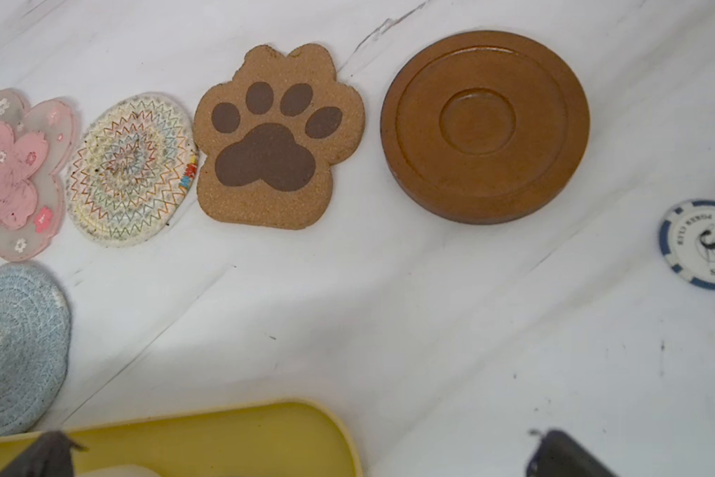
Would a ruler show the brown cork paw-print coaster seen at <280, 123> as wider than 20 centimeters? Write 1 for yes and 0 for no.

0

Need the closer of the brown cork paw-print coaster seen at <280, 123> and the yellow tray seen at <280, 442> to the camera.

The yellow tray.

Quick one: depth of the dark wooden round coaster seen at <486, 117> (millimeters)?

I'd say 266 millimeters.

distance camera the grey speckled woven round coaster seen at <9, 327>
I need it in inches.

Its depth is about 12.3 inches.

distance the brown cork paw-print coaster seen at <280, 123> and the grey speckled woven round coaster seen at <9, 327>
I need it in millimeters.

Somewhere around 221 millimeters.

